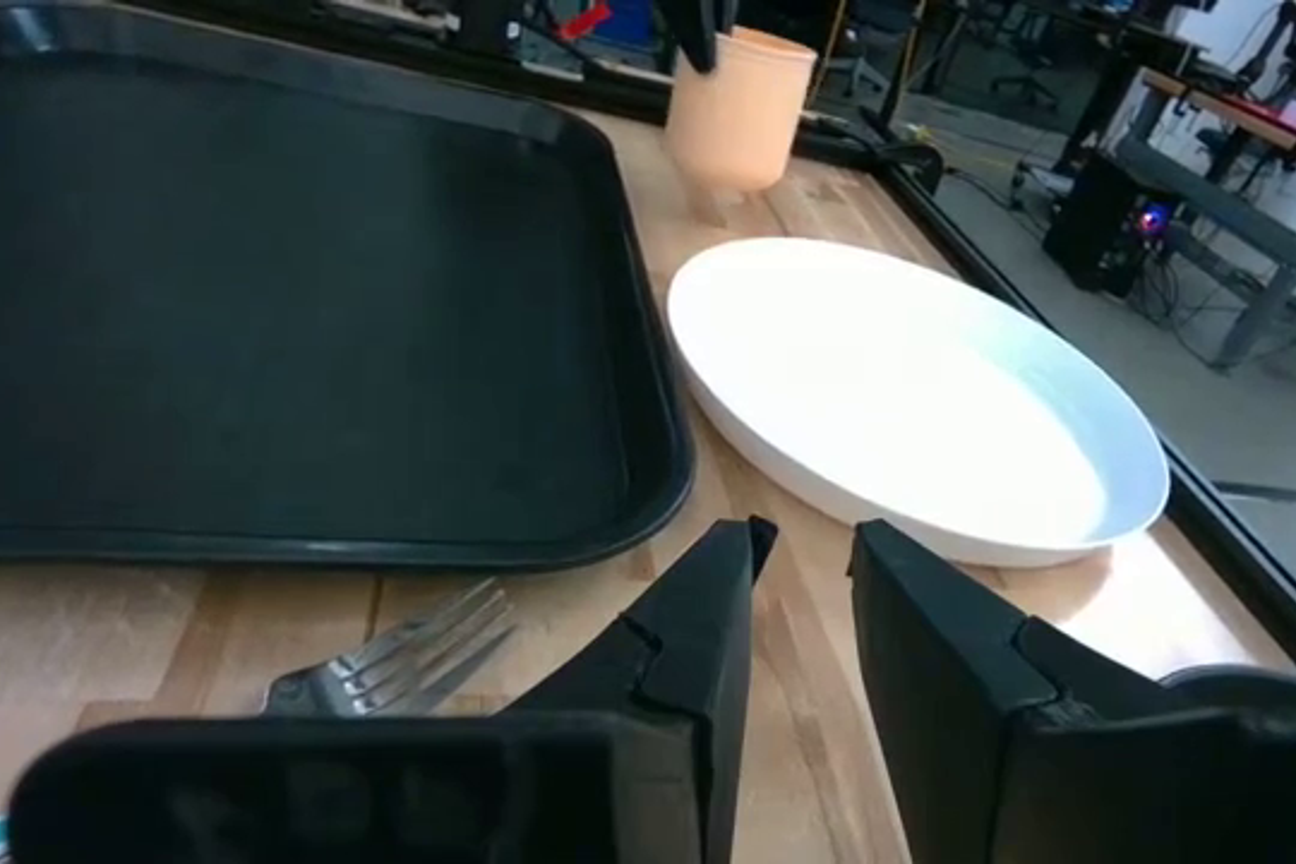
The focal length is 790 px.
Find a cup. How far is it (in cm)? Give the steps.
Pixel: (735, 106)
Endpoints: (673, 94), (795, 124)
Size in pixels = sqrt((795 - 673)**2 + (124 - 94)**2) = 126 px
Physical size ~ 8.0 cm
Distance = focal length * physical size / size in pixels = 790 * 8.0 / 126 = 50.2 cm
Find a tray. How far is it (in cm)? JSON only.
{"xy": [325, 358], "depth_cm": 32.1}
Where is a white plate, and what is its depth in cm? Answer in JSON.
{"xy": [910, 406], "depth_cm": 42.2}
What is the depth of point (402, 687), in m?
0.213
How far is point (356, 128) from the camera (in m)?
0.498
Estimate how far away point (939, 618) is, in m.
0.077
